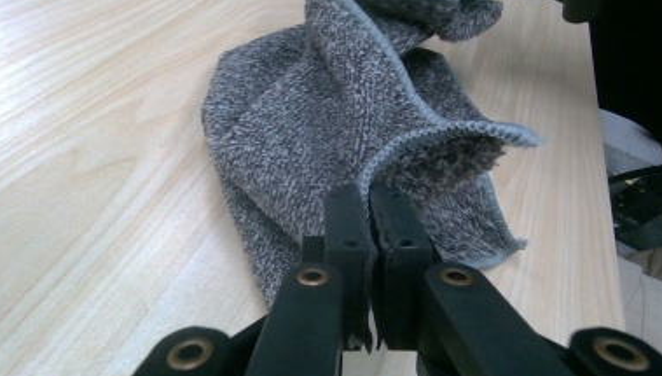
Order the spot at [135, 338] and the spot at [28, 168] by distance to the camera: which is closest?
Answer:
The spot at [135, 338]
Find the depth of the spot at [257, 250]. In cm, please.
Answer:
~14.5 cm
7.3 cm: is the spot at [245, 310] farther than that from the camera? (yes/no)
Answer:
Yes
Give me the range from the camera to the spot at [603, 186]. In cm, please.
Answer:
~24.7 cm
